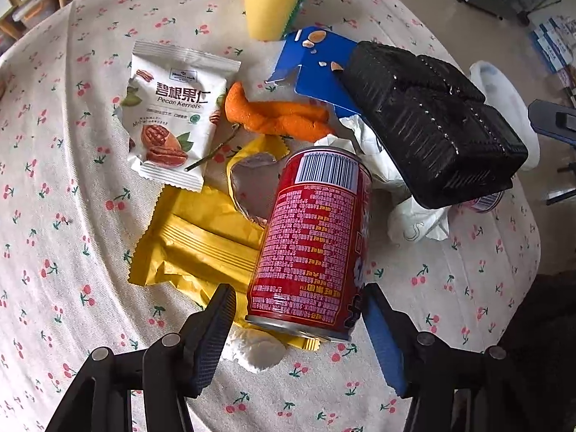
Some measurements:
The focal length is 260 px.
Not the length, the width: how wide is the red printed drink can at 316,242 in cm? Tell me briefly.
Around 4.1 cm across.
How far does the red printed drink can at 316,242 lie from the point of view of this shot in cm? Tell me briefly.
About 9.5 cm.
